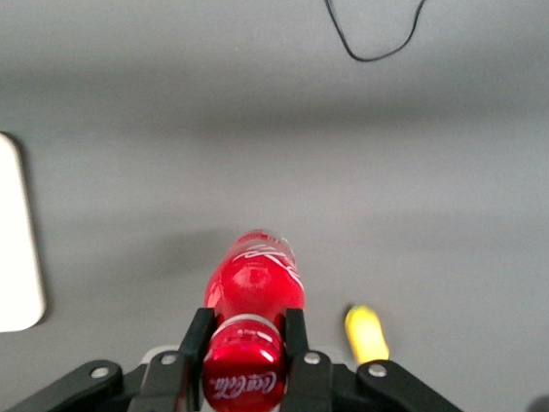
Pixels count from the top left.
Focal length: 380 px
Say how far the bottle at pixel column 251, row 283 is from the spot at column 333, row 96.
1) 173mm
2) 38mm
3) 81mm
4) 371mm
4
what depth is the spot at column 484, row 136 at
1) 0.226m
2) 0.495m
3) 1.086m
2
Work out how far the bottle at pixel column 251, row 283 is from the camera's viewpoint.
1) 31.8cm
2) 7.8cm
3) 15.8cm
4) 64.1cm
3
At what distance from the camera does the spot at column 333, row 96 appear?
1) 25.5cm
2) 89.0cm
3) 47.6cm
3
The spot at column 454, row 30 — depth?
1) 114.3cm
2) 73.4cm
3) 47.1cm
3
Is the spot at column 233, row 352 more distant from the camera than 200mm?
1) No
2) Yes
1
